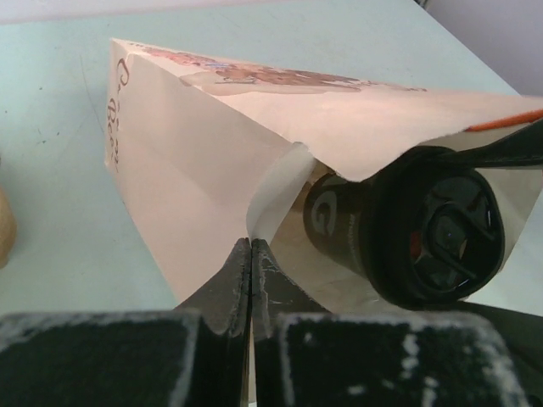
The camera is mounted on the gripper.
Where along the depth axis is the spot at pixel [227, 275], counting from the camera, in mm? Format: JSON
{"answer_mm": 103}
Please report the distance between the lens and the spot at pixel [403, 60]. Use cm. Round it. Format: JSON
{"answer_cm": 64}
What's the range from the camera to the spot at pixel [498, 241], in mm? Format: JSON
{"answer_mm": 189}
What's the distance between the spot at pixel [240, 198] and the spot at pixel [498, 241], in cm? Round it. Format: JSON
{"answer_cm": 13}
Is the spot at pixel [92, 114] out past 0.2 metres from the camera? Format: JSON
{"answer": true}
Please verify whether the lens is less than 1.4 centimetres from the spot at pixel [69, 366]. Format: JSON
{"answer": false}
